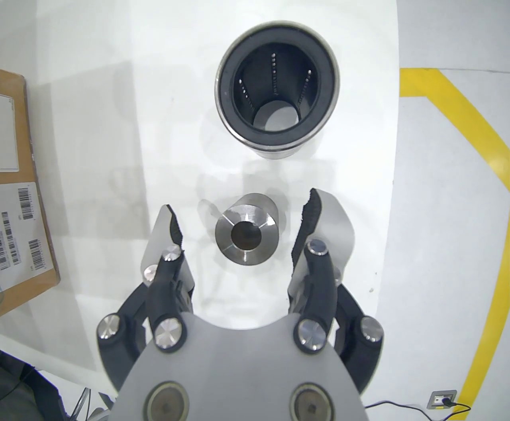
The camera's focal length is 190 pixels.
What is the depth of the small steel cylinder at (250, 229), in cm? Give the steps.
True span ≈ 3.7 cm
Edges: (215, 229), (278, 229)
Span in pixels = 278 − 215 = 63 px
Distance = focal length × true span ÷ span in pixels = 190 × 3.7 ÷ 63 = 11.2 cm
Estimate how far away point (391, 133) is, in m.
0.13
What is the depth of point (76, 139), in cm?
17.8
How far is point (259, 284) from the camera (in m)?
0.17
